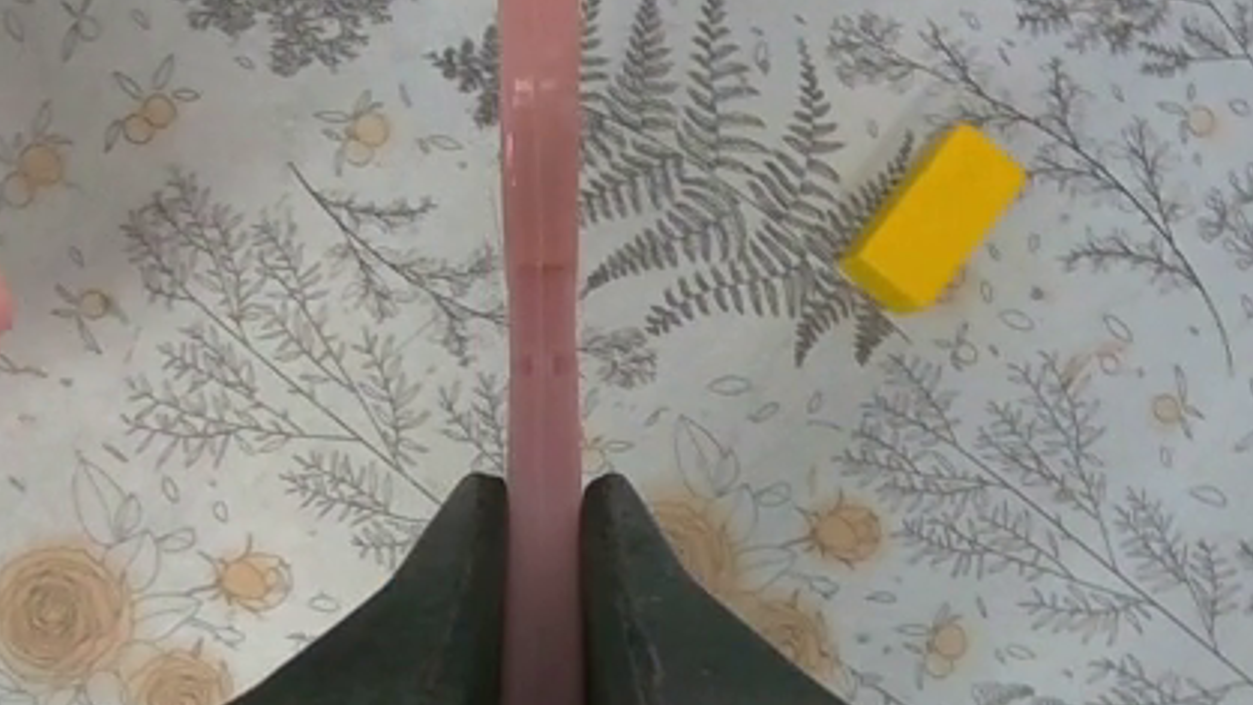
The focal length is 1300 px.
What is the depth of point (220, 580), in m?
0.37
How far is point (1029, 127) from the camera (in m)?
0.39
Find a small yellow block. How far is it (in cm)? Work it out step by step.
Location: (915, 247)
Edge pixels: (875, 299), (994, 145)
Apparent span = sqrt((994 - 875)^2 + (299 - 145)^2) = 195 px
Actual span: about 5.5 cm
Distance from the camera = focal length * actual span / apparent span = 1300 * 5.5 / 195 = 36.7 cm
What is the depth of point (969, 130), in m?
0.37
